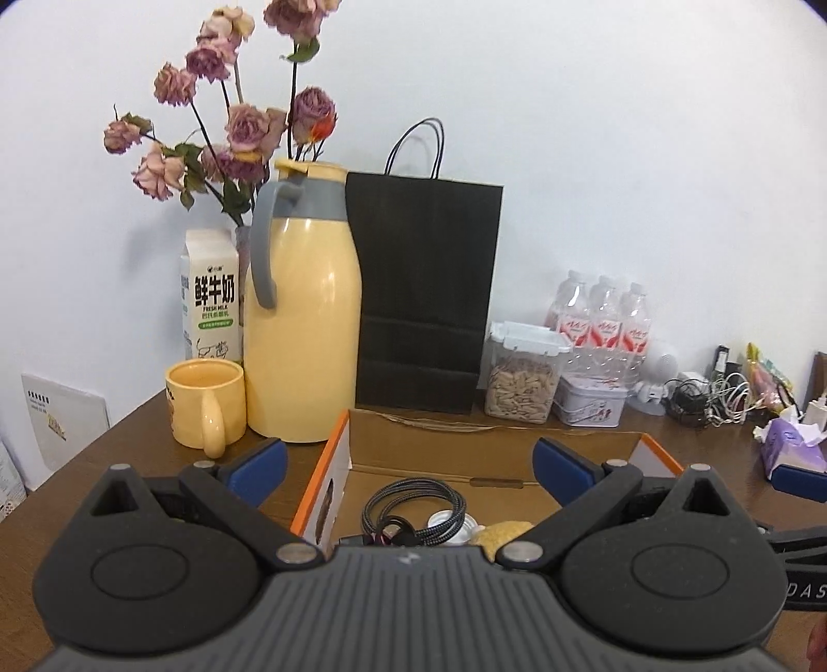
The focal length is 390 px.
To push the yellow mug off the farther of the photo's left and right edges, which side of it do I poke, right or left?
left
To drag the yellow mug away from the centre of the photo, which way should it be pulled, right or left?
left
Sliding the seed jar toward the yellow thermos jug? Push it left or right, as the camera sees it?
left
